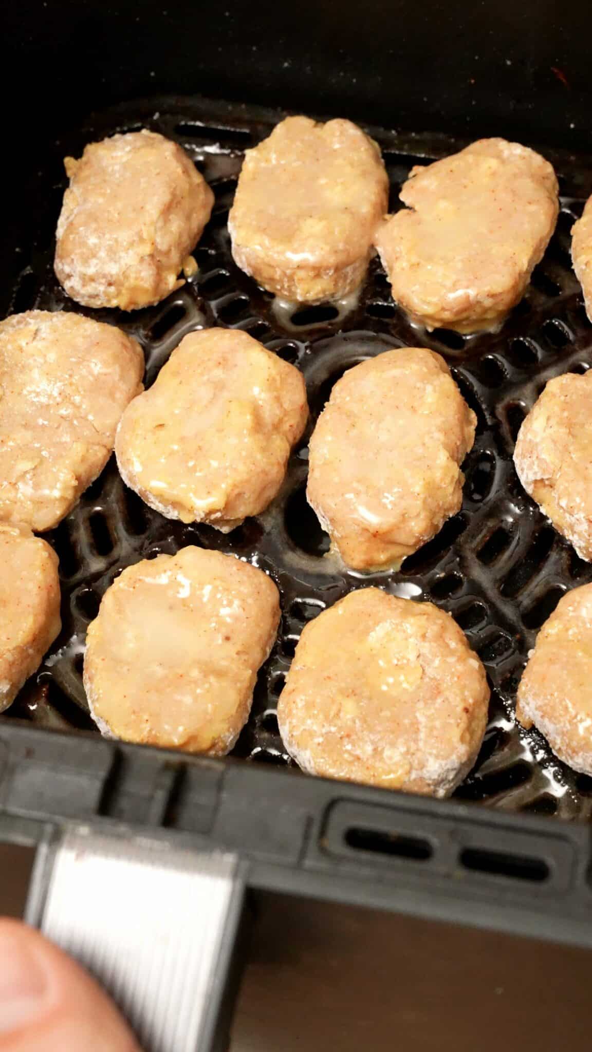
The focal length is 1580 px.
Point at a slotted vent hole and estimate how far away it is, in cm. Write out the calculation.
Location: (504, 865)
Endpoints: (458, 857), (550, 873)
Apparent span = √((550 − 458)² + (873 − 857)²) = 93 px
Physical span ≈ 1.6 cm
Depth = focal length × physical span / apparent span = 1580 × 1.6 / 93 = 27.2 cm
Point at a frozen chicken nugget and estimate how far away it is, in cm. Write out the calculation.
Location: (389, 456)
Endpoints: (359, 568), (418, 347)
Apparent span = √((418 − 359)² + (568 − 347)²) = 229 px
Physical span ≈ 5.4 cm
Depth = focal length × physical span / apparent span = 1580 × 5.4 / 229 = 37.3 cm
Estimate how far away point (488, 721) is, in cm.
35.7
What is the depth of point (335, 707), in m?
0.35
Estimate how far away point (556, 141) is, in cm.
42.5
